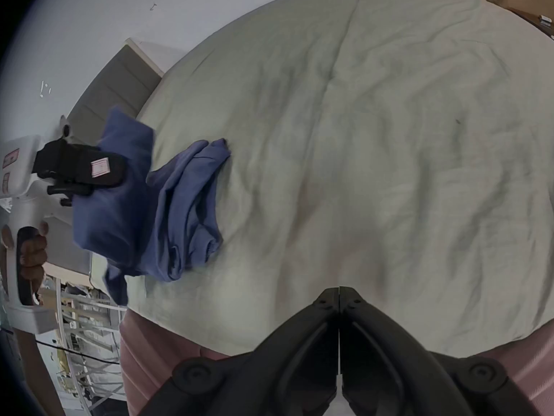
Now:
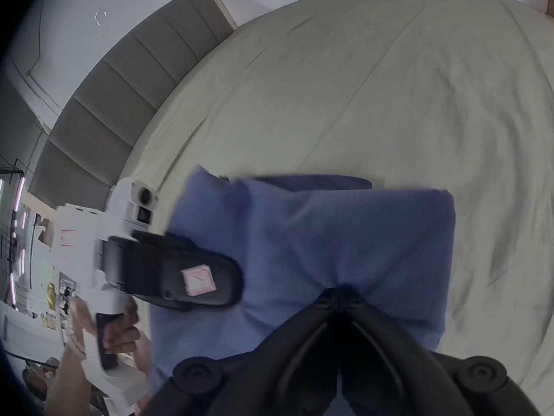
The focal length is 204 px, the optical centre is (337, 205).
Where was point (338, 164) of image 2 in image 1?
[201, 139]
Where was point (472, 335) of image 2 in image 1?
[253, 186]
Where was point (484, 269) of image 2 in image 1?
[256, 150]
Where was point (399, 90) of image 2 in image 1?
[234, 88]
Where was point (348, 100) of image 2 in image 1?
[211, 106]
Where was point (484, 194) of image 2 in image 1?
[261, 117]
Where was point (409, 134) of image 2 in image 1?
[232, 109]
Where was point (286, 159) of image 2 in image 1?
[182, 148]
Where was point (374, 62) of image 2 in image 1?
[228, 77]
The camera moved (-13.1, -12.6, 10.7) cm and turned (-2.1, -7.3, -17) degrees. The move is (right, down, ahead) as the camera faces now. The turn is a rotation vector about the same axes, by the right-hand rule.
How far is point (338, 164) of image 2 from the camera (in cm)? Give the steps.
Match in image 1: (201, 139)
Lens distortion: too large to triangulate
Depth by eye ≈ 16.2 cm
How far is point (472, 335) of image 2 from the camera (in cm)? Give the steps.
Match in image 1: (253, 186)
Lens distortion: too large to triangulate
Depth by eye ≈ 9.1 cm
